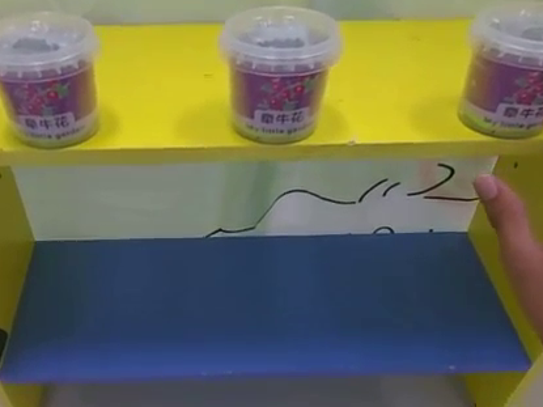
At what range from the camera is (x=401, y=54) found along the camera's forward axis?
50.3 cm

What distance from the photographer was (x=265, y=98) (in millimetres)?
364

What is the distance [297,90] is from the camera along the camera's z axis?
0.361 meters

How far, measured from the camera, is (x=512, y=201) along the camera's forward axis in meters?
0.382

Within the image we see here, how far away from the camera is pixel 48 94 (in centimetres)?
34.6

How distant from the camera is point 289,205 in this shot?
737 millimetres

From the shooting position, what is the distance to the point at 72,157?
38.5 centimetres

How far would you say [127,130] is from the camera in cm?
40.1
